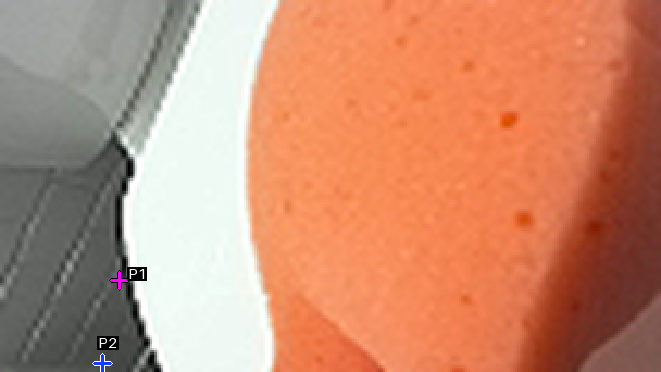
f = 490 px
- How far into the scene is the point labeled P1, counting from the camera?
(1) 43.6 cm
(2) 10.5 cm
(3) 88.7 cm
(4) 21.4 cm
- 3
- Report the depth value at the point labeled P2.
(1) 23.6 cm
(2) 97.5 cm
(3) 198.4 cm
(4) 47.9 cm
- 2
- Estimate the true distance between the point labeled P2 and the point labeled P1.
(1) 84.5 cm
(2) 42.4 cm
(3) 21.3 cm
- 3
